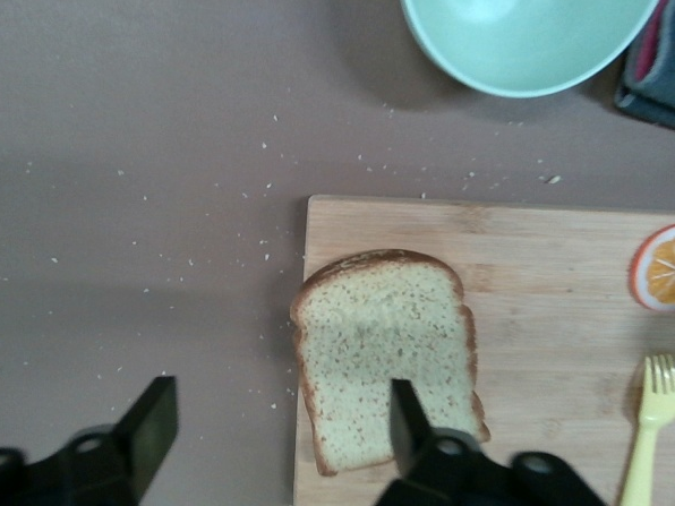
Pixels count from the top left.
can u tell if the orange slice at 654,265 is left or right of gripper Right.
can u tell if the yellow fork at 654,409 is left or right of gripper Right.
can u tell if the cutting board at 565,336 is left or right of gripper Right.
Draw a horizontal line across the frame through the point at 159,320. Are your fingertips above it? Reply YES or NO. NO.
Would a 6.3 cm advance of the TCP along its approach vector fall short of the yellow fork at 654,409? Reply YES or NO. YES.
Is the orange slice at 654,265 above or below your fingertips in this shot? Above.
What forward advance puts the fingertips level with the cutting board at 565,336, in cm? Approx. 11.7 cm.
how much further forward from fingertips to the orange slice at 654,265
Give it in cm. Approx. 10.7 cm.
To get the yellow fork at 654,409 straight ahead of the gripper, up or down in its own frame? Down.
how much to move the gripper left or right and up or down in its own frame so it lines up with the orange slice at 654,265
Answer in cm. Right by 22.2 cm, up by 2.9 cm.
